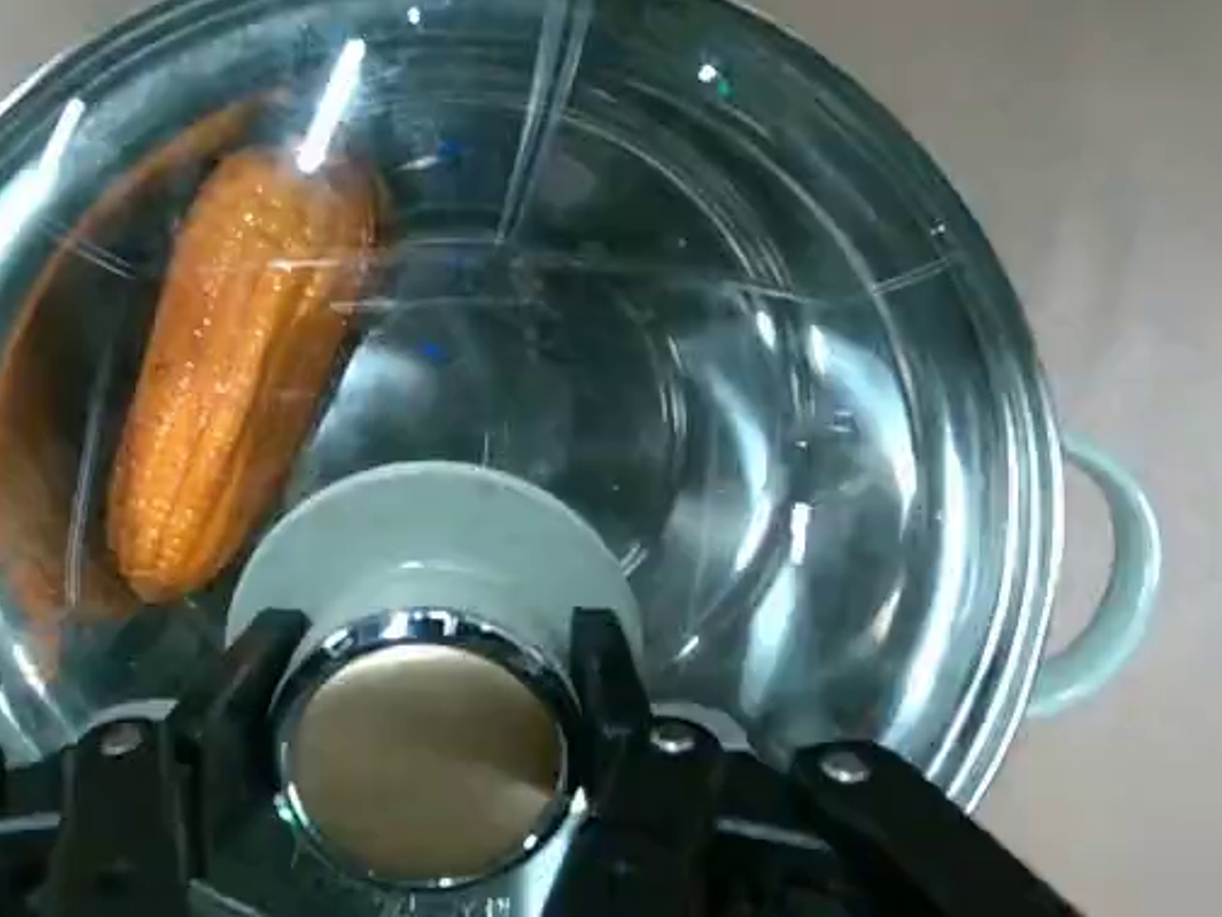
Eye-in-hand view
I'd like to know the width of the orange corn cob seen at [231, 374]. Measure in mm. 46 mm
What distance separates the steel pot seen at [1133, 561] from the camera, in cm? 21.7 cm
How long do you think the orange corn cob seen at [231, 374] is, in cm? 11.0 cm
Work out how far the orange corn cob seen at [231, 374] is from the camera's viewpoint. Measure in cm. 22.8 cm
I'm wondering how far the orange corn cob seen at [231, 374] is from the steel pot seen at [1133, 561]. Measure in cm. 21.7 cm
